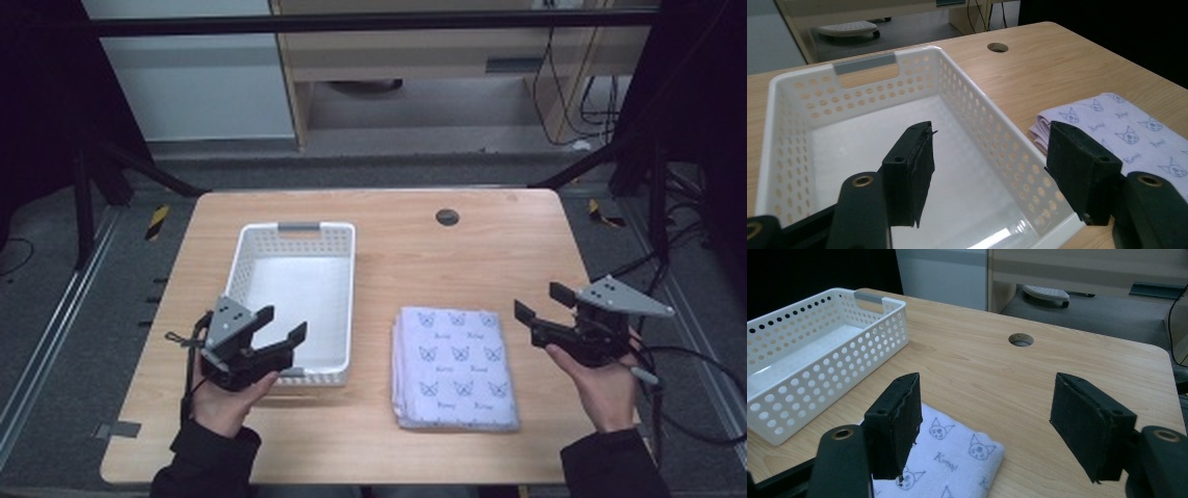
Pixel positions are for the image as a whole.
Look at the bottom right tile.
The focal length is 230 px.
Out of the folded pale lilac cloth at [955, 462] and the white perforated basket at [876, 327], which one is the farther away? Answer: The white perforated basket
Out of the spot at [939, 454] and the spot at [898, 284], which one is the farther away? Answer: The spot at [898, 284]
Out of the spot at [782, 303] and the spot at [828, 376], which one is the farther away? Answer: The spot at [782, 303]
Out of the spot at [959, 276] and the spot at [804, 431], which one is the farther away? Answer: The spot at [959, 276]
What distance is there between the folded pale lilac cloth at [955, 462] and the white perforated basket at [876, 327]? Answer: 24.8 centimeters
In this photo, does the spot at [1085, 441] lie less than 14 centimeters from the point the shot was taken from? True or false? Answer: True
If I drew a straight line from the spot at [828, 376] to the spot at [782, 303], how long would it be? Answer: 102.4 centimeters
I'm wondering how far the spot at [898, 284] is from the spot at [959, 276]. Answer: 43.1 centimeters
